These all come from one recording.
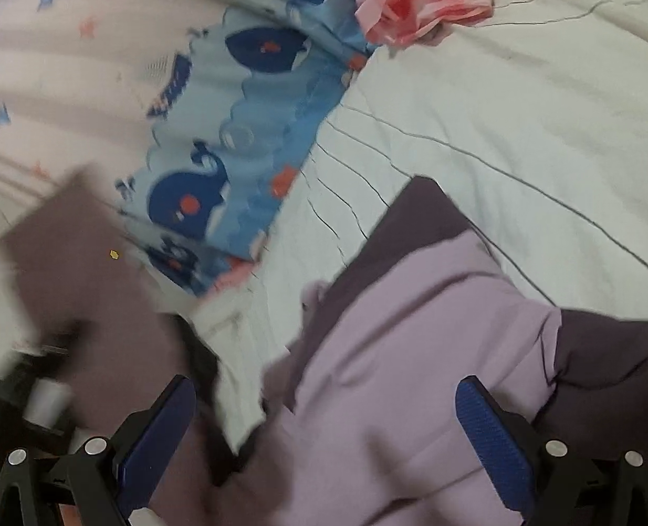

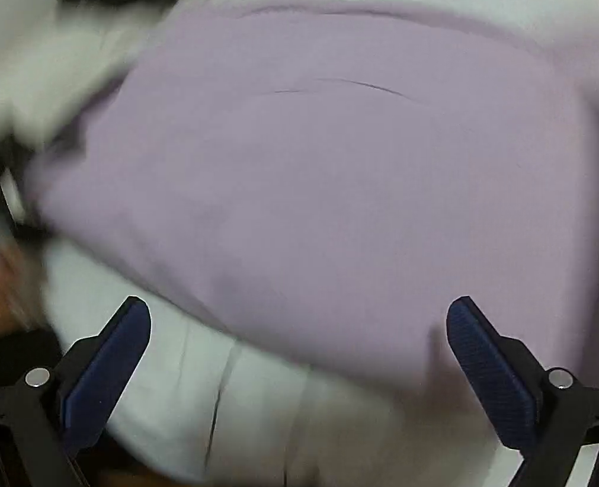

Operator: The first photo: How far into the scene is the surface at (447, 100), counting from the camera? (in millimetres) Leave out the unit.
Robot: 338
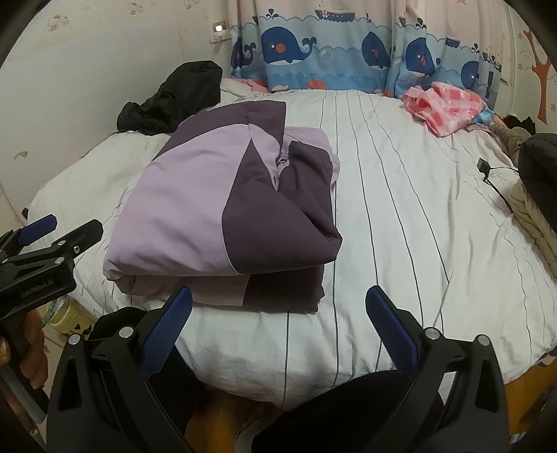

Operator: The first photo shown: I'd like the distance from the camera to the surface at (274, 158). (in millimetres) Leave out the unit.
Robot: 860
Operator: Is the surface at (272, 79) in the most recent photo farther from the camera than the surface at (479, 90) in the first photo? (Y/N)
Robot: Y
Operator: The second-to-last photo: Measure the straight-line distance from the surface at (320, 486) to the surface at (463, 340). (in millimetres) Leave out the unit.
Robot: 103
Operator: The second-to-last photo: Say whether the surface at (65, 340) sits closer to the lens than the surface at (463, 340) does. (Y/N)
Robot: N
